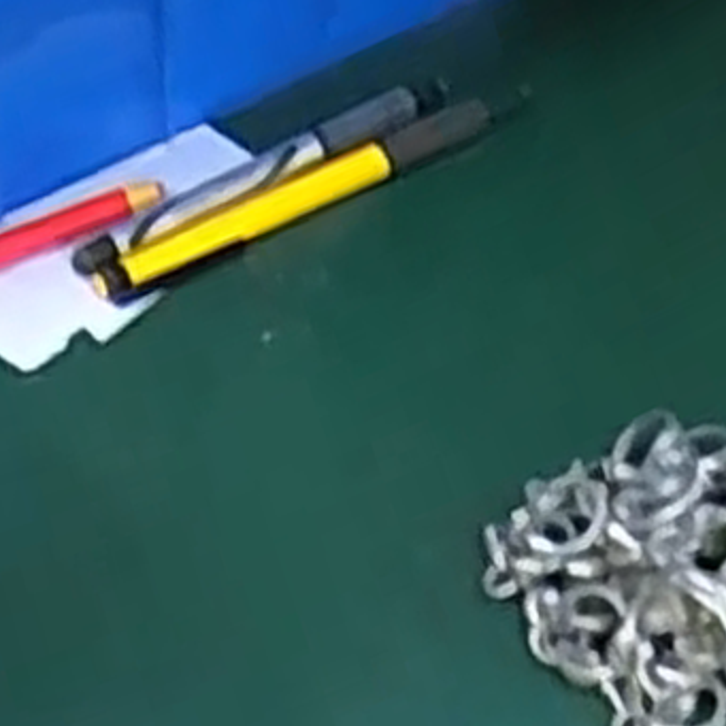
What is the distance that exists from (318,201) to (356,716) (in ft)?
0.50

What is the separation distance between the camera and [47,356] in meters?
0.42

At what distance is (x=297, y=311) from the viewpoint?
426 millimetres

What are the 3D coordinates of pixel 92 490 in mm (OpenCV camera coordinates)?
(-65, 31, 387)

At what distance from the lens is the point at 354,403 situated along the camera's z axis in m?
0.41

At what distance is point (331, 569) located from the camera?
37.6 centimetres

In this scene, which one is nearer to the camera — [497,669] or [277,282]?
[497,669]

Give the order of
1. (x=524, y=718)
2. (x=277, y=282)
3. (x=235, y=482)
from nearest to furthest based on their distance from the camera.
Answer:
(x=524, y=718), (x=235, y=482), (x=277, y=282)

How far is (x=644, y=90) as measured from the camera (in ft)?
1.59

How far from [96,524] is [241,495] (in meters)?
0.04

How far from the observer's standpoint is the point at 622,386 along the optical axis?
16.53 inches

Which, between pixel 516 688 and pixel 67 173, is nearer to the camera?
pixel 516 688

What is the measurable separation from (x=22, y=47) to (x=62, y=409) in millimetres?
90

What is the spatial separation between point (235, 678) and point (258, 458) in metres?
0.06

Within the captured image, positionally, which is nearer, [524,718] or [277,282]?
[524,718]

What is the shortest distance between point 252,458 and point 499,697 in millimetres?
83

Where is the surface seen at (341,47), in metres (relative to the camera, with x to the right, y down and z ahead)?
(-0.006, -0.093, 0.482)

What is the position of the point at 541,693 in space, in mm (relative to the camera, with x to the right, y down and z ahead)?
(38, 71, 355)

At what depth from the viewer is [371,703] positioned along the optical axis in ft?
1.17

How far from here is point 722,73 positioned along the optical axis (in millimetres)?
488

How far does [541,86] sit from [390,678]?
20.0cm

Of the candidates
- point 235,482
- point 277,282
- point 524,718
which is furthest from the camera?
point 277,282

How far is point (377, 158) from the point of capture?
451 mm
